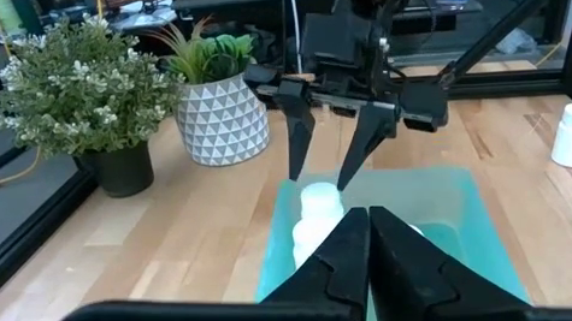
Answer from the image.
Estimate the real-world distance between point x=347, y=28 and point x=499, y=242.
[a] 0.07m [b] 0.12m [c] 0.20m
-> [c] 0.20m
how far is it point x=360, y=180 to point x=35, y=296
[a] 0.21m [b] 0.59m [c] 0.12m [d] 0.35m
-> [d] 0.35m
What's the camera's distance to point x=360, y=180?
[a] 0.06m [b] 0.39m [c] 0.21m [d] 0.11m
-> [b] 0.39m
